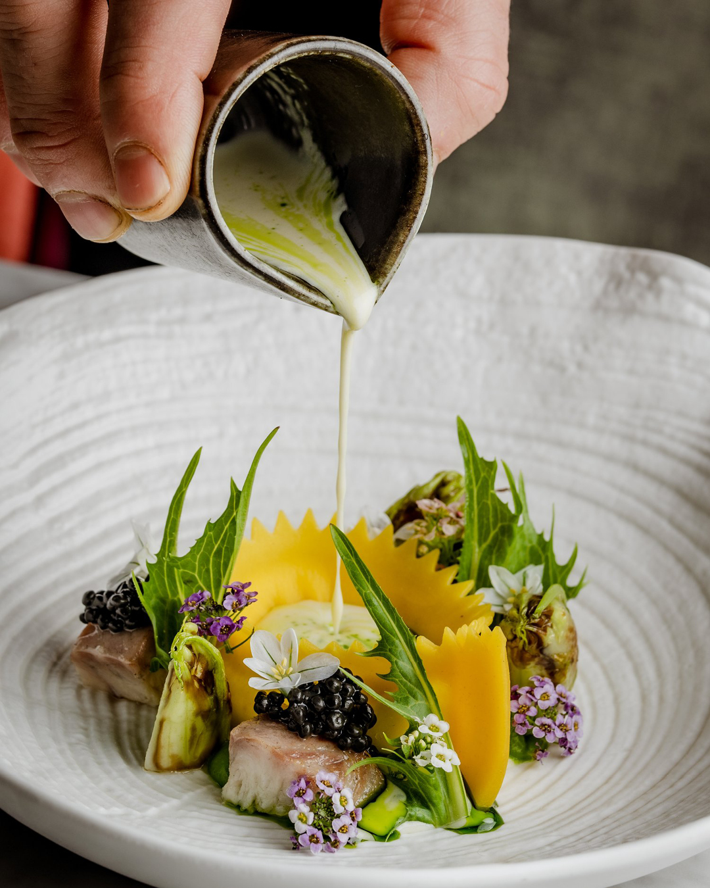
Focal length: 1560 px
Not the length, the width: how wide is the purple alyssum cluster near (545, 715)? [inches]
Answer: 0.7 in
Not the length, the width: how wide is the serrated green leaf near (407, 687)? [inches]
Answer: 0.5 in
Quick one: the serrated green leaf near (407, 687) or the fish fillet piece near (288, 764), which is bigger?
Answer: The serrated green leaf
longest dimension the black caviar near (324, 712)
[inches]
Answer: 1.2 in
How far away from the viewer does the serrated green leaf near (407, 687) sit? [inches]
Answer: 14.7 in
